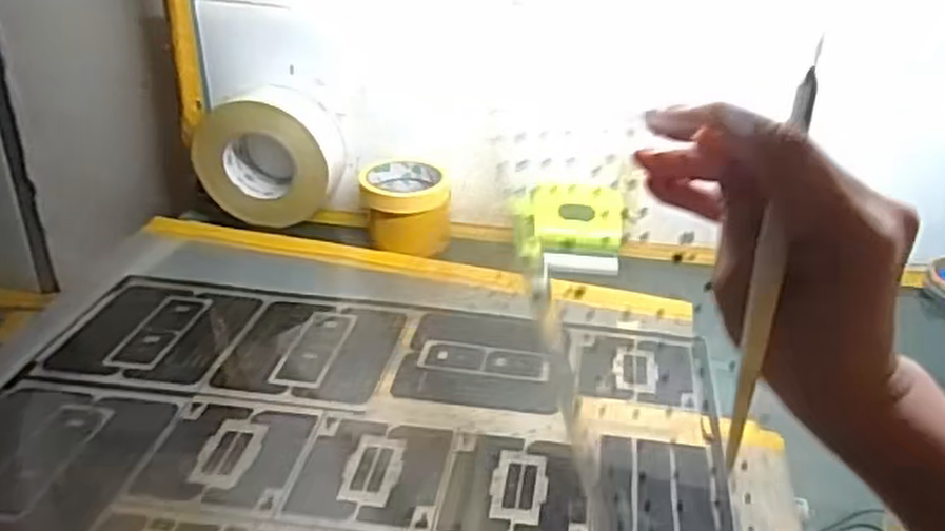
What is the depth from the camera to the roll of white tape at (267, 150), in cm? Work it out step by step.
Edges: (190, 157), (345, 157)
Real span parallel to the image plane: about 16.8 cm
Span in pixels = 345 - 190 = 155 px
Focal length: about 810 px
Distance from the camera = focal length * real span / span in pixels = 810 * 16.8 / 155 = 87.8 cm
